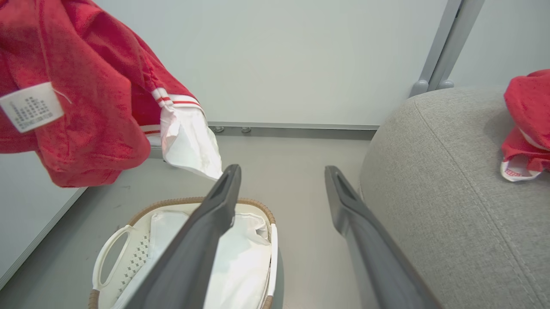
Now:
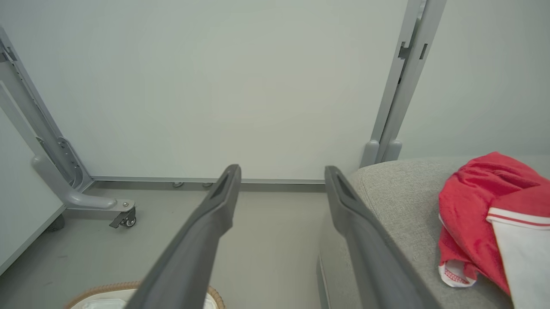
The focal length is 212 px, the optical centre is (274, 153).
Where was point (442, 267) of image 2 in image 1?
[506, 162]
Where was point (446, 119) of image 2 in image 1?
[507, 56]
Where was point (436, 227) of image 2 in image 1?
[497, 136]
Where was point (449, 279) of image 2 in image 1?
[509, 175]
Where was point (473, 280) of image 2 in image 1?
[538, 172]
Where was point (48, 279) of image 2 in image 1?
[116, 204]
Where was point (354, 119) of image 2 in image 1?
[404, 55]
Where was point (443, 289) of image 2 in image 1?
[502, 185]
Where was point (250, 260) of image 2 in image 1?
[290, 194]
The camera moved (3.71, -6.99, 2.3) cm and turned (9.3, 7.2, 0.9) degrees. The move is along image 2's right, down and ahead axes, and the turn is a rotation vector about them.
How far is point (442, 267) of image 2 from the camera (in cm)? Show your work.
Match in image 1: (506, 162)
Lens distortion: too large to triangulate
Depth ≈ 19.7 cm
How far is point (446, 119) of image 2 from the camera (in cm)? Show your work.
Match in image 1: (507, 56)
Lens distortion: too large to triangulate
Depth ≈ 57.6 cm
